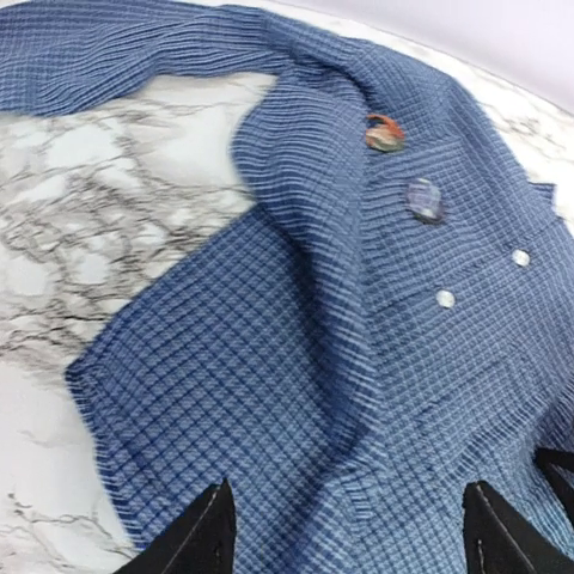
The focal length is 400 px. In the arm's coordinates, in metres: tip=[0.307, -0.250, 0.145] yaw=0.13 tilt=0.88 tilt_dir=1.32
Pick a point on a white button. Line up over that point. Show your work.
White button: pixel (445, 298)
Going straight down, the gripper lands at: (252, 469)
Offset right in the image ≈ 0.142 m
Offset up in the image ≈ 0.122 m
Image right, in the arm's axes = (cos(yaw), sin(yaw)) = (cos(0.13), sin(0.13)) = (0.992, 0.130)
Image up, in the arm's axes = (-sin(yaw), cos(yaw)) = (-0.130, 0.992)
Move = offset right · image right + offset up · image up = 0.142 · (0.992, 0.130) + 0.122 · (-0.130, 0.992) = (0.125, 0.139) m
New position = tip + move = (0.307, -0.250) + (0.125, 0.139) = (0.432, -0.111) m
Length of the move = √(0.125² + 0.139²) = 0.187 m
Lined up to begin with (within 0.02 m)? 0.187 ≥ 0.02, so no
